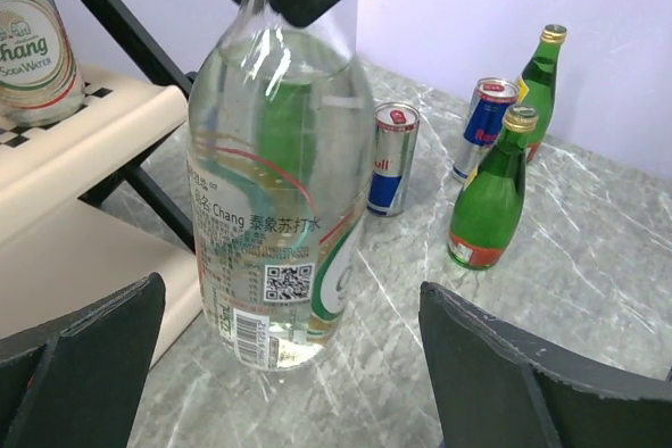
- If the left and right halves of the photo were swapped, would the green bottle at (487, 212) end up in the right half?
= no
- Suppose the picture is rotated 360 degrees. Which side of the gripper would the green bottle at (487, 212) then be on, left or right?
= right
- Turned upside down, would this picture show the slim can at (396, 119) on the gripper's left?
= yes
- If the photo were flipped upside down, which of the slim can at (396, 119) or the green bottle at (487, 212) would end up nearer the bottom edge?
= the slim can
